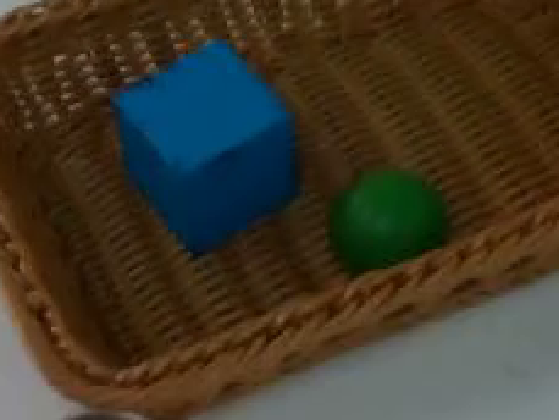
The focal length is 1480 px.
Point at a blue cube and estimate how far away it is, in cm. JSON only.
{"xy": [203, 128], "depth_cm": 55.4}
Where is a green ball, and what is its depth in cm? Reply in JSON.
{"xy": [389, 218], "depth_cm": 54.6}
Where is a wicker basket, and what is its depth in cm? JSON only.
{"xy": [491, 25], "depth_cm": 65.5}
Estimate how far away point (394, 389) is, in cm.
55.5
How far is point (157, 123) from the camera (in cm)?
55.7
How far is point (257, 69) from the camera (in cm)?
64.3
